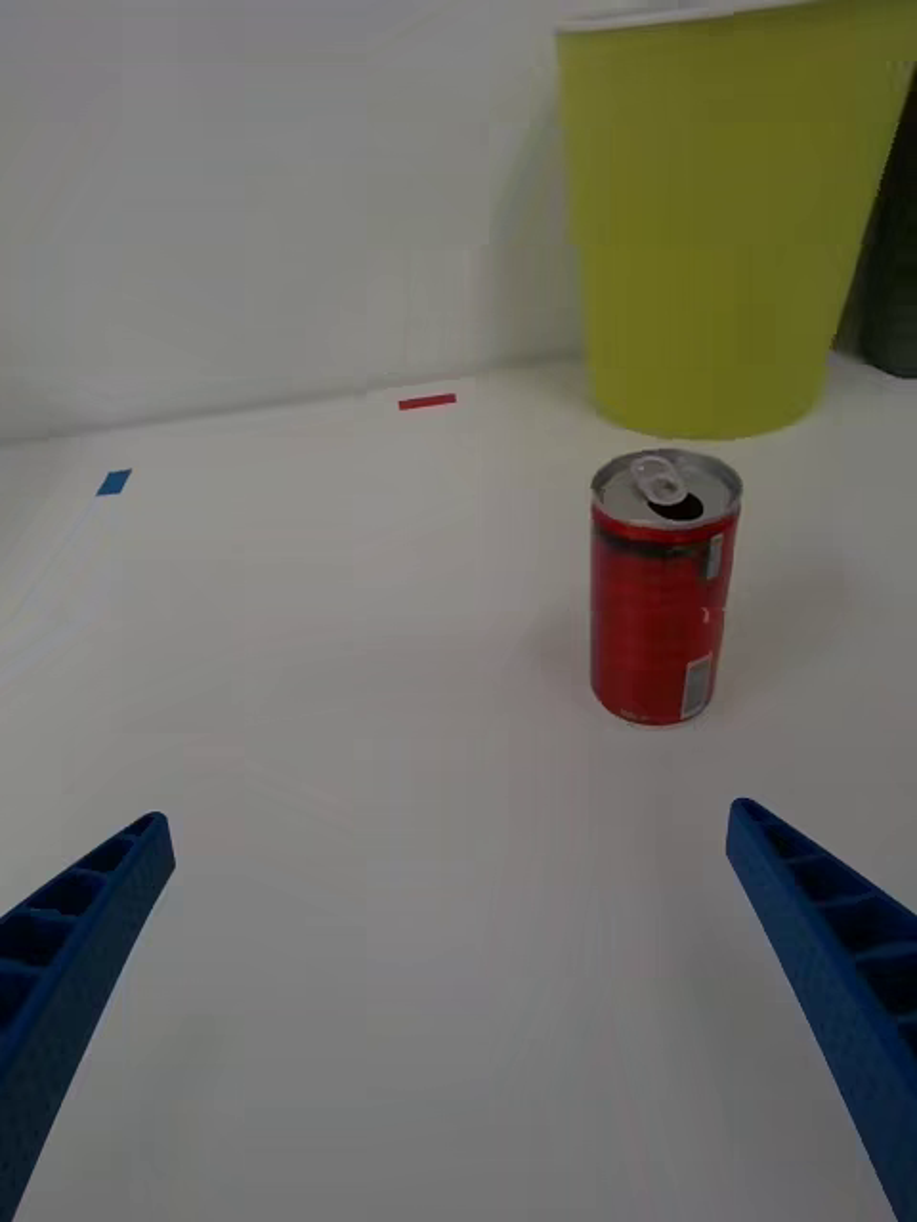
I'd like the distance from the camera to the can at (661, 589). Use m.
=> 0.264
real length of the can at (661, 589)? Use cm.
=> 11.1
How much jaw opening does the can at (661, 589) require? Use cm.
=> 5.0
